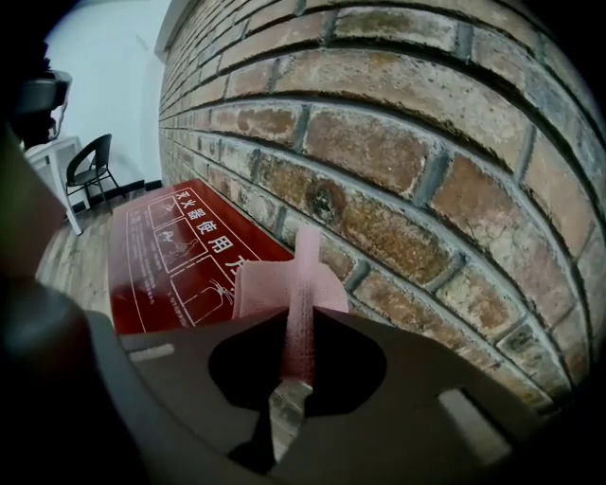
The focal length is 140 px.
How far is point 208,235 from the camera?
0.509ft

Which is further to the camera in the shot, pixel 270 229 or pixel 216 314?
pixel 270 229

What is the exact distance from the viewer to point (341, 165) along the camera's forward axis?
0.377 ft

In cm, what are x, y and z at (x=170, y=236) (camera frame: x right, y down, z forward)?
(-16.0, -0.2, 13.9)

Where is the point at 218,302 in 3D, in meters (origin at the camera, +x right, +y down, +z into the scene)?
(-0.070, 0.055, 0.104)

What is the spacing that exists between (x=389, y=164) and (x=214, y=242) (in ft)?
0.613

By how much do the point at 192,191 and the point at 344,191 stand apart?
0.262 meters

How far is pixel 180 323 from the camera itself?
0.265ft

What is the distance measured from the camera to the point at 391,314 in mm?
132

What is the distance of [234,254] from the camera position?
0.144 m

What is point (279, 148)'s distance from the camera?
0.145m

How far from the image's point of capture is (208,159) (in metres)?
0.260

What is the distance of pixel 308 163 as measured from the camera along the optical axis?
13.3cm

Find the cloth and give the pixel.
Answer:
(294, 278)

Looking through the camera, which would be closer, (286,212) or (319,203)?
(319,203)

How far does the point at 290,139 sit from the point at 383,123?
0.092m

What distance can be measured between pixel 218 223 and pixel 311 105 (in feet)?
0.570

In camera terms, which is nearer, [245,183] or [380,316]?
[380,316]
